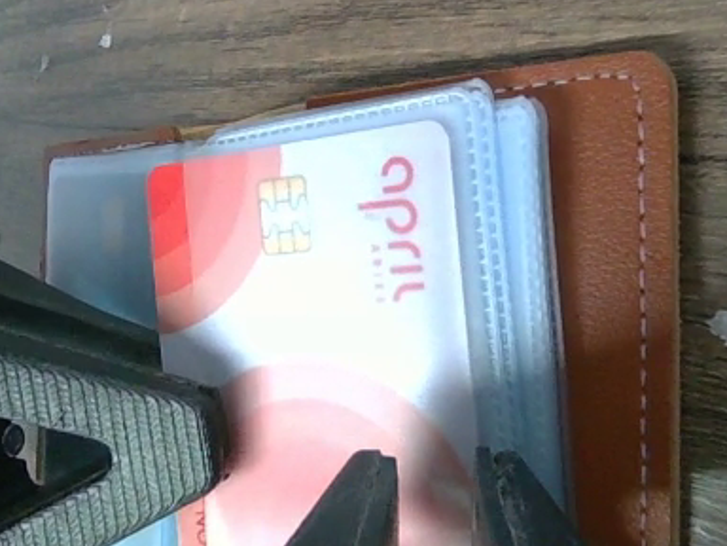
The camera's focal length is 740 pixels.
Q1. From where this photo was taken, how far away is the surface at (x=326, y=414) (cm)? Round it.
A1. 11 centimetres

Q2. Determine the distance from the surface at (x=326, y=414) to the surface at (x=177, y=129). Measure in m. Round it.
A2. 0.08 metres

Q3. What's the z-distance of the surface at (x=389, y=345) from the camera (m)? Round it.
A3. 0.10 metres

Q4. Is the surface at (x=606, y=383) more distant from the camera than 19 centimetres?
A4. nope

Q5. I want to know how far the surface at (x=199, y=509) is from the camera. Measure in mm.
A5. 122 millimetres

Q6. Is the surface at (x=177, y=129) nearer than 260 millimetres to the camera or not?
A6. yep

